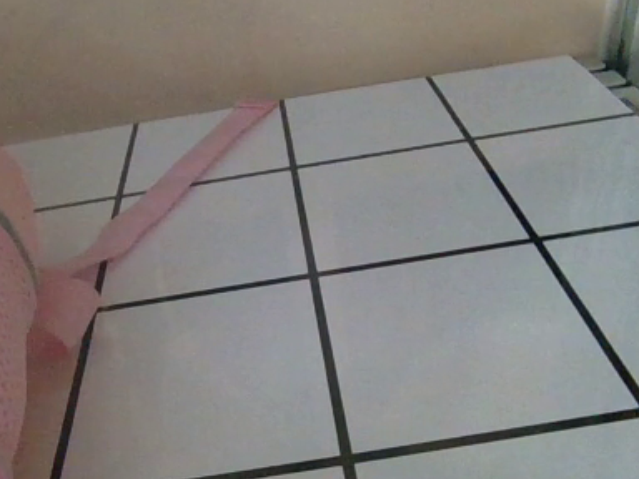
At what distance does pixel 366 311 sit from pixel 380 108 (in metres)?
0.194

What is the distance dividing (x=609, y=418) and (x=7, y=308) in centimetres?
19.1

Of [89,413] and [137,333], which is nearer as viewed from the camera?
[89,413]

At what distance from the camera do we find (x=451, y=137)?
383mm

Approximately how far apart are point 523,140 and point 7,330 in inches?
11.30

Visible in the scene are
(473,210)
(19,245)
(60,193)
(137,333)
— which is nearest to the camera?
(19,245)

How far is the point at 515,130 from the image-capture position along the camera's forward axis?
382 millimetres

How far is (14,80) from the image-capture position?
1.480 feet

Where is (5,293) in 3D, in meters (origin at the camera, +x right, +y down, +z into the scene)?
(-0.094, 0.016, 0.191)

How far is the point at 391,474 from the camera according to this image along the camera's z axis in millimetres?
202

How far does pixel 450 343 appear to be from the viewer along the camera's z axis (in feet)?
0.814

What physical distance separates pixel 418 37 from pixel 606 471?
0.348 meters

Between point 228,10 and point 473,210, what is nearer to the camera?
point 473,210

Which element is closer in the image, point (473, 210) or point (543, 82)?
point (473, 210)

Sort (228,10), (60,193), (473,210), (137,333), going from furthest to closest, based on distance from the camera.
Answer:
1. (228,10)
2. (60,193)
3. (473,210)
4. (137,333)

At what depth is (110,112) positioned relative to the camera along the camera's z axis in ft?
1.544

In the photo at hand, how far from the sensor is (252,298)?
28.3 centimetres

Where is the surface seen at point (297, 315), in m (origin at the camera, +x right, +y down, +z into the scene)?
(-0.009, 0.032, 0.270)

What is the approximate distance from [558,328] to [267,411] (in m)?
0.113

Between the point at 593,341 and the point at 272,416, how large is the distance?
0.120 m

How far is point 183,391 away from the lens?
0.242m

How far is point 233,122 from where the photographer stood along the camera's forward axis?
1.419 feet

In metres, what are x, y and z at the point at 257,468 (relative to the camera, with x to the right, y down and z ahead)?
(-0.020, 0.075, 0.210)
